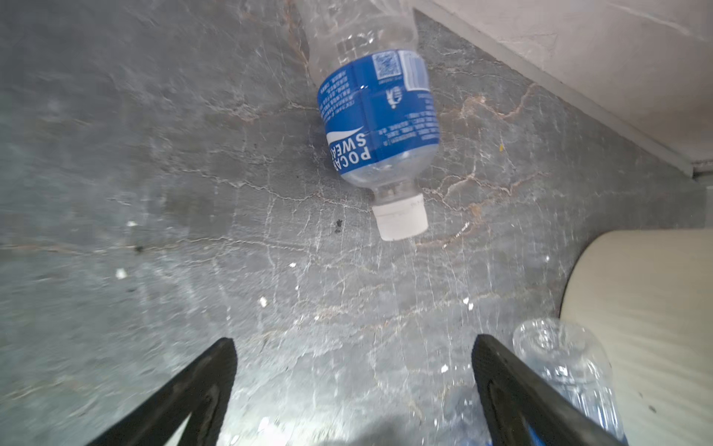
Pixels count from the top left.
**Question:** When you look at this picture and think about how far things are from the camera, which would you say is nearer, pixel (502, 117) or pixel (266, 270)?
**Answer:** pixel (266, 270)

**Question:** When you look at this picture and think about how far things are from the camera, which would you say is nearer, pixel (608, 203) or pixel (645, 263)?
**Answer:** pixel (645, 263)

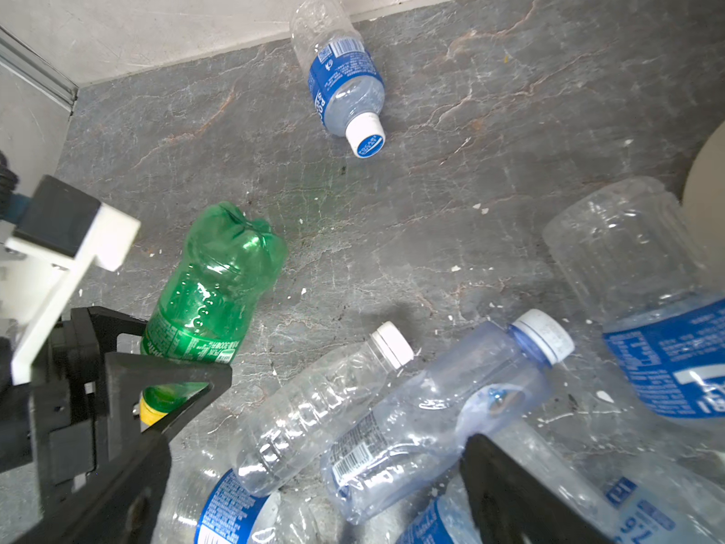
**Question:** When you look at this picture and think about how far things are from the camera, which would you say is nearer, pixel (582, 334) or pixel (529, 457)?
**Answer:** pixel (529, 457)

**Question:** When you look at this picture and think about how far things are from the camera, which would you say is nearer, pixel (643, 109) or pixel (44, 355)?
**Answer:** pixel (44, 355)

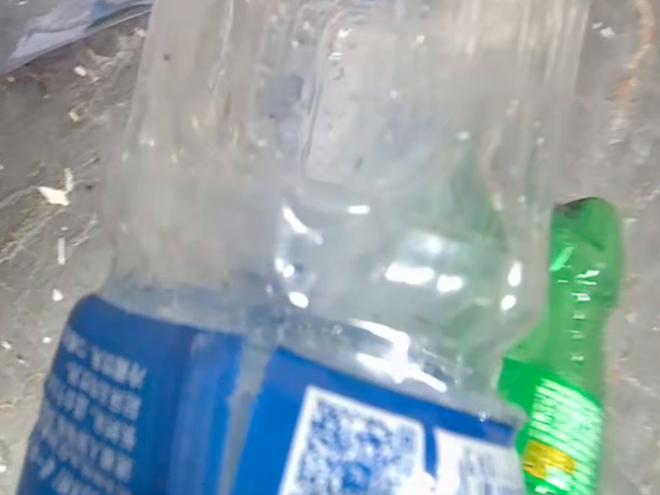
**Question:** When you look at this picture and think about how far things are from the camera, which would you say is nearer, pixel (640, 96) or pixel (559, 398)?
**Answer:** pixel (559, 398)

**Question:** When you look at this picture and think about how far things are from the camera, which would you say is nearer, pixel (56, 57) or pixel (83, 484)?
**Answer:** pixel (83, 484)

